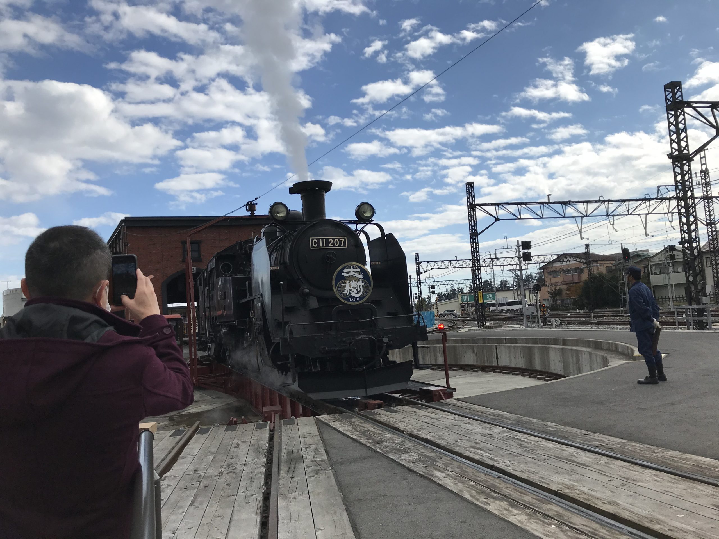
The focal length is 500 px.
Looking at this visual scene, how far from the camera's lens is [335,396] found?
7.41 m

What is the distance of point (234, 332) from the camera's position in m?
11.5

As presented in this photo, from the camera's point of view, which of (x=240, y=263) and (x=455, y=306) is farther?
(x=455, y=306)

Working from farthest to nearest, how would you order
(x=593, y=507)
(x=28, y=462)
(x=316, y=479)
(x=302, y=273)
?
1. (x=302, y=273)
2. (x=316, y=479)
3. (x=593, y=507)
4. (x=28, y=462)

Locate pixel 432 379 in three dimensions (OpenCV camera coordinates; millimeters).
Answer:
(2018, 3013, 13867)

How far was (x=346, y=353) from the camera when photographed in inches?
309

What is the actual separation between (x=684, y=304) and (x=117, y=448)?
156 ft

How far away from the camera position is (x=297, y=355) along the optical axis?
8164 millimetres

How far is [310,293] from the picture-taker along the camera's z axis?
855 cm

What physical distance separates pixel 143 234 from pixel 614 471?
3017cm

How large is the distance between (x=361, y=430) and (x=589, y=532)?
119 inches

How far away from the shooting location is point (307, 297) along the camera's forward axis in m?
8.55

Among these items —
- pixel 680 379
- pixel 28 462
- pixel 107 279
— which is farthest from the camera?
pixel 680 379

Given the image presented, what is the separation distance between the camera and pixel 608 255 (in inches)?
3147

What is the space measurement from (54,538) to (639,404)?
19.8 ft

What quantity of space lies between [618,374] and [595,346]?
534 centimetres

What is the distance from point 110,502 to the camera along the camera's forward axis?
145 cm

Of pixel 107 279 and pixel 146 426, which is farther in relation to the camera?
pixel 146 426

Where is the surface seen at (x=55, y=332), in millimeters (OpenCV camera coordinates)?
(-841, 174, 1396)

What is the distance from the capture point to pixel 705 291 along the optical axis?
52.1ft

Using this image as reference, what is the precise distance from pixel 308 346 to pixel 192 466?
3.26m

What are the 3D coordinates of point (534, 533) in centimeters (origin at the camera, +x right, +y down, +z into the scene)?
(97, 147, 281)
